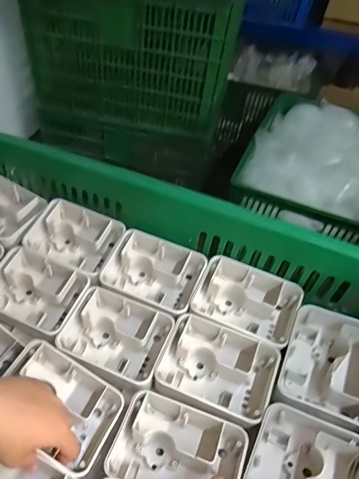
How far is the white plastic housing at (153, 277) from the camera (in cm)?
55.2
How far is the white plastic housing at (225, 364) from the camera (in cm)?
47.1
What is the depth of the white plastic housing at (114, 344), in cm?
50.1
